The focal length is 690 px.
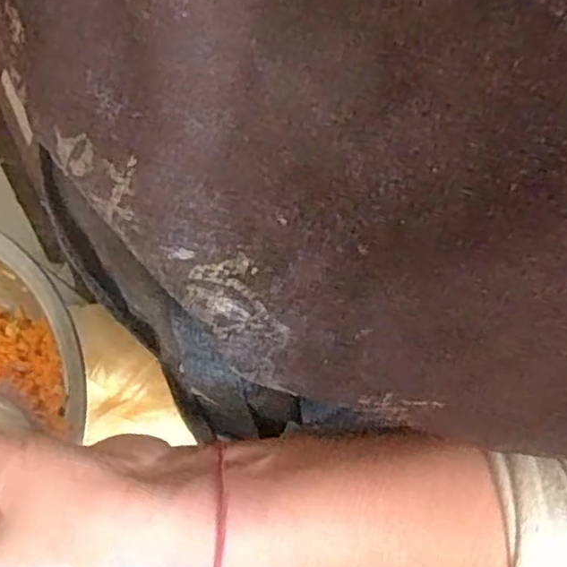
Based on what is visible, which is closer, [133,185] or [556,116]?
[556,116]

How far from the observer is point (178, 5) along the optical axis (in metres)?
0.187

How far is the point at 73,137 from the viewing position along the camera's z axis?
0.225 m

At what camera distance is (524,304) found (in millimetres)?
170

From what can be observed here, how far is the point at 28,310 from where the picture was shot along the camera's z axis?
17.53 inches

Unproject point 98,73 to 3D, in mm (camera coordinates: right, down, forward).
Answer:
(-55, -61, 208)

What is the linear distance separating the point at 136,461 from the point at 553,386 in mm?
149

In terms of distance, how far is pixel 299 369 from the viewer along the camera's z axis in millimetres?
225

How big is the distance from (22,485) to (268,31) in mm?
175

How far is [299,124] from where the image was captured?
185mm

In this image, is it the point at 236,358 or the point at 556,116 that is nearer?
the point at 556,116

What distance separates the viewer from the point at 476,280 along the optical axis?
0.559 ft

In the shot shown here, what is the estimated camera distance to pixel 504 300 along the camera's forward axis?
171mm

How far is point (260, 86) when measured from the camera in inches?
7.39

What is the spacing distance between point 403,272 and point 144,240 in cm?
9.0

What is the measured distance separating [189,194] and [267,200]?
27 millimetres

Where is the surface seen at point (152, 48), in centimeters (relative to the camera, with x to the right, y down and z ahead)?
(-3.6, -6.3, 19.5)

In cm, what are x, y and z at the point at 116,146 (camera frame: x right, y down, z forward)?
(-5.2, -4.2, 21.5)

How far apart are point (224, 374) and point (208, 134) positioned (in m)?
0.138

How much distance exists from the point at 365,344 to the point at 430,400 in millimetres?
29
